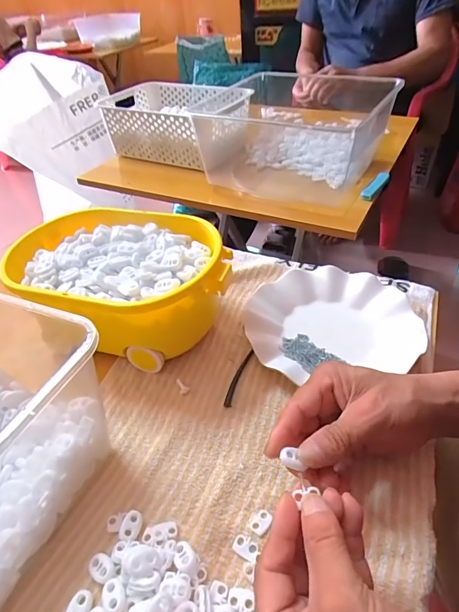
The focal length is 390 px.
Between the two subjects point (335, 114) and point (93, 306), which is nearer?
point (93, 306)

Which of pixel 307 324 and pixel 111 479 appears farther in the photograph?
pixel 307 324

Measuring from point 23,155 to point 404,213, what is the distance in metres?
1.343

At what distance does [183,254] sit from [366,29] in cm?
110.4

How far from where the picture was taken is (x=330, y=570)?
19.7cm

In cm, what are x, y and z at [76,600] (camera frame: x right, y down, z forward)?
(-10.5, 20.3, 26.8)

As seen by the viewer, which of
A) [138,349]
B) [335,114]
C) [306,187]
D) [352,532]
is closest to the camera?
[352,532]

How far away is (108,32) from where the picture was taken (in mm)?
2257

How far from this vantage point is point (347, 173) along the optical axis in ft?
2.471

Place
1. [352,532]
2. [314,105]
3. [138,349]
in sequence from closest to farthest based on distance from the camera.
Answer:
1. [352,532]
2. [138,349]
3. [314,105]

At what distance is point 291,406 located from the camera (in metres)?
0.296

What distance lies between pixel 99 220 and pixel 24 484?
12.09 inches

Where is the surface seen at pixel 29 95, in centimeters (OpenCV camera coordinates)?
(-62.5, -65.9, 121.9)

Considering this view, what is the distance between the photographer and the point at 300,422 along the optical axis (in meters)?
0.297

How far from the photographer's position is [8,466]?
0.315 m

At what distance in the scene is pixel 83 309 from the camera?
363 millimetres

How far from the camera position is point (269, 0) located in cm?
144.1

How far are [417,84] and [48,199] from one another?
48.99 inches

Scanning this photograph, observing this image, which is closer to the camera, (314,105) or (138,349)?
(138,349)

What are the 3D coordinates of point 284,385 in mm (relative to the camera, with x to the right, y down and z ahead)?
(56, 81, 395)

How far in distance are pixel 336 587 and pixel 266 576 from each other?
0.047 meters

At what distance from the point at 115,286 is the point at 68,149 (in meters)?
1.037

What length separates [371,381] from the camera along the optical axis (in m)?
0.297
